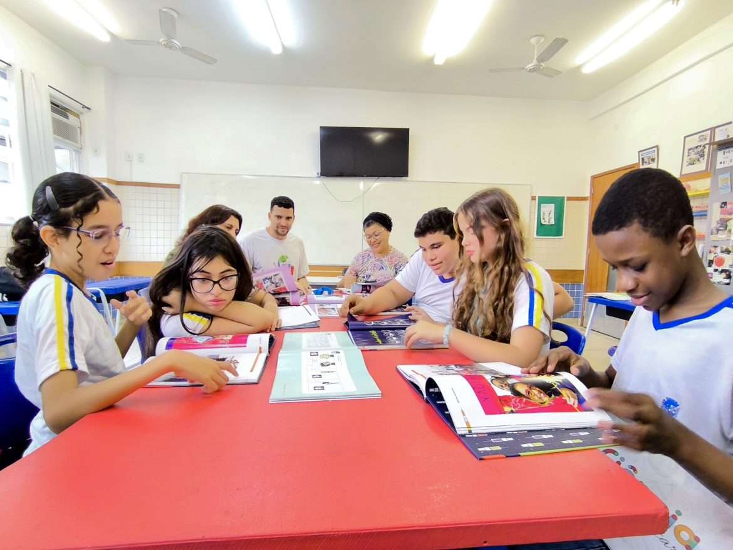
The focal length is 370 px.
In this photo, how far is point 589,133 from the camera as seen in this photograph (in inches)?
191

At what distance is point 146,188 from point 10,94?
1.42 metres

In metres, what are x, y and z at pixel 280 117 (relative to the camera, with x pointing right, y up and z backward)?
(-1.06, 1.95, -4.53)

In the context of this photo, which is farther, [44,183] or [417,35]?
[417,35]

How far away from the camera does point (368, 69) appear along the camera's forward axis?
4.06 metres

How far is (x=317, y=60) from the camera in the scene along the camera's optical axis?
3873 millimetres

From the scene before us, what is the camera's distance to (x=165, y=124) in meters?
4.37

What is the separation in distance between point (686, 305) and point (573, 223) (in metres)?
4.83

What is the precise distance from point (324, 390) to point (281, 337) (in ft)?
1.92

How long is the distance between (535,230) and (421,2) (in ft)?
10.5

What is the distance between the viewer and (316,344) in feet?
3.89

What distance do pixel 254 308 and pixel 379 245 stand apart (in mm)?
2005

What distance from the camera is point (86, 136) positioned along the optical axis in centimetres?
411

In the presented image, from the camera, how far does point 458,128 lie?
15.6 feet

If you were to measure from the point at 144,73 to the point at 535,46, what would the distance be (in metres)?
4.26

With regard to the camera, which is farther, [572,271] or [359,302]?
[572,271]

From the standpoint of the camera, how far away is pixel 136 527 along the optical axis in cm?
41

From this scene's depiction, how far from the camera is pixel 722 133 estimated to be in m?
3.14

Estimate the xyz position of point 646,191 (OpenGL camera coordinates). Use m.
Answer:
(0.56, 0.17, -0.73)

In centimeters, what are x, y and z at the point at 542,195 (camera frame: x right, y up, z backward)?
(237, 108, -493)

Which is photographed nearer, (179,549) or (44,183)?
(179,549)

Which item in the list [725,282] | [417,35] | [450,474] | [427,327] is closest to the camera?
[450,474]

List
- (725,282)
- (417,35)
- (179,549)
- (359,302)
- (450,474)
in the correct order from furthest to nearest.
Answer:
(417,35), (725,282), (359,302), (450,474), (179,549)
